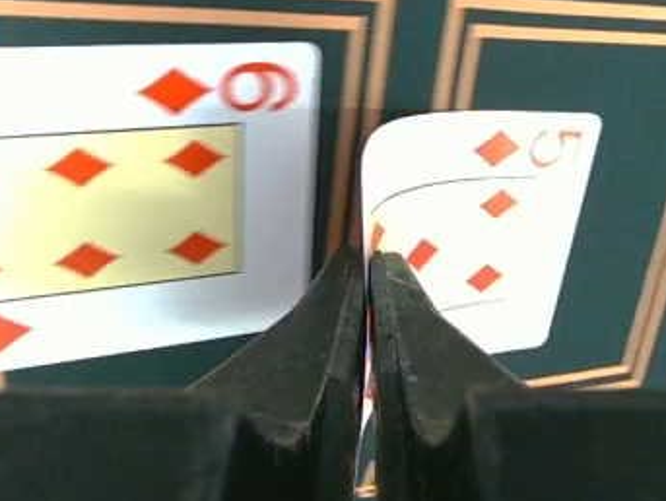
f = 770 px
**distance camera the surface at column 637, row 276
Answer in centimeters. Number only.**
19.9

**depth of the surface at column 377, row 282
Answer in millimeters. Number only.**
128

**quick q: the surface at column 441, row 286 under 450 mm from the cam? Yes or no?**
Yes

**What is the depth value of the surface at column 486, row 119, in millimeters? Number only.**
161

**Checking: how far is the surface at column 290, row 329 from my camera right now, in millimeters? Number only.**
102

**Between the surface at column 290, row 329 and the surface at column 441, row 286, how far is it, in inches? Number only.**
3.3

